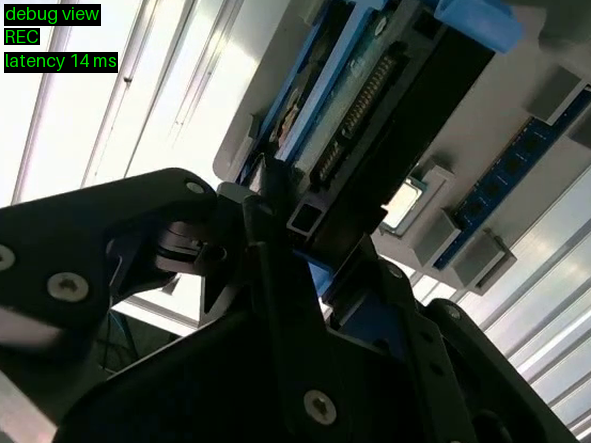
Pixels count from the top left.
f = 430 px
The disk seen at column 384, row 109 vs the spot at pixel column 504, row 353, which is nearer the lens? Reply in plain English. The nearer one is the disk seen at column 384, row 109.
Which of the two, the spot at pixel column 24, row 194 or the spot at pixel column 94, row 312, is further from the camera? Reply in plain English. The spot at pixel column 24, row 194, I'd say.
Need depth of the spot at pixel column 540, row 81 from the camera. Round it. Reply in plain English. Close to 25 centimeters.
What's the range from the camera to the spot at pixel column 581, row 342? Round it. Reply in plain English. Depth: 36 centimeters.
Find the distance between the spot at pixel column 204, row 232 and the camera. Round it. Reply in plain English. 10 centimeters or so.
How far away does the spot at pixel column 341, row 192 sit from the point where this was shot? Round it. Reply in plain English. Estimated at 11 centimeters.
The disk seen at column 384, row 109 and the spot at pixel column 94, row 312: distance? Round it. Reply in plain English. My estimate is 7 centimeters.
